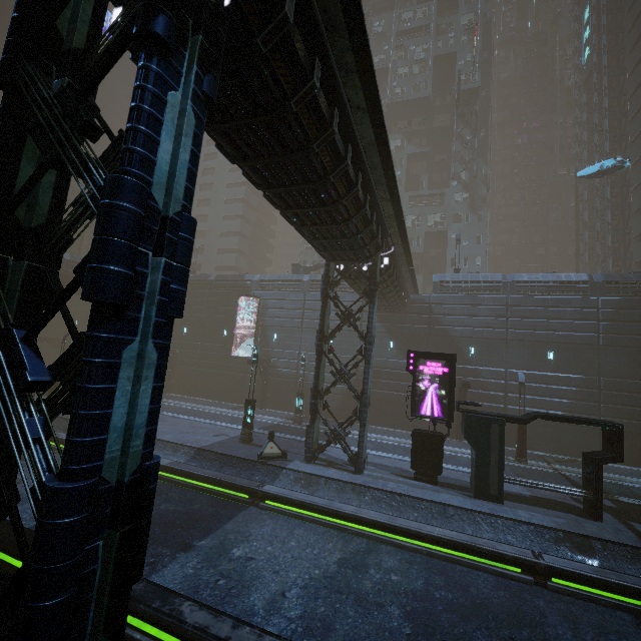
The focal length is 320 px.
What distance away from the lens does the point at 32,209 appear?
4742 millimetres

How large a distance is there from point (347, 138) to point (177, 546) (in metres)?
13.3

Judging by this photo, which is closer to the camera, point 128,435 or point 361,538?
point 128,435

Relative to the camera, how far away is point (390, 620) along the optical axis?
7.91 metres

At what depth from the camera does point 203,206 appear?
57469 mm

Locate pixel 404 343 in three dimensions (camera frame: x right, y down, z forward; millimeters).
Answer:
(7461, 2010, 28594)

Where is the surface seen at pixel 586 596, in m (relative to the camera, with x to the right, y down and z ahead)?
(7.75, 8.04, 9.34)

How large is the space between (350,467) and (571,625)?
925cm

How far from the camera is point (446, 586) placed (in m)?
9.39

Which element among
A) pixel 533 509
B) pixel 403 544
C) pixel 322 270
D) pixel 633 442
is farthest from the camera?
pixel 322 270

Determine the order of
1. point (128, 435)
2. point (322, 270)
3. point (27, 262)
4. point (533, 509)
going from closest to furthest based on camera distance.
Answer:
point (128, 435)
point (27, 262)
point (533, 509)
point (322, 270)

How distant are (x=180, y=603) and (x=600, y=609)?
1131cm

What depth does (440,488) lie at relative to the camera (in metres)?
14.3

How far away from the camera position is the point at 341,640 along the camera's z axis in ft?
23.6

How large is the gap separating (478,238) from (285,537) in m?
41.3

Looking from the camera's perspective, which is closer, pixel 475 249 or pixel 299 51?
pixel 299 51

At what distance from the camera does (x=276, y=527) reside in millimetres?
11766

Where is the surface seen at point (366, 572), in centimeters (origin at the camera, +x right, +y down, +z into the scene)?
(138, 761, 968)

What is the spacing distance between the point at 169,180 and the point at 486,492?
15720 millimetres

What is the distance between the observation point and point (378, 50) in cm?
4706

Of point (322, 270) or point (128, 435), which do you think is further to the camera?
point (322, 270)

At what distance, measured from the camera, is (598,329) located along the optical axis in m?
24.1

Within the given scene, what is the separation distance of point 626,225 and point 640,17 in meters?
24.1
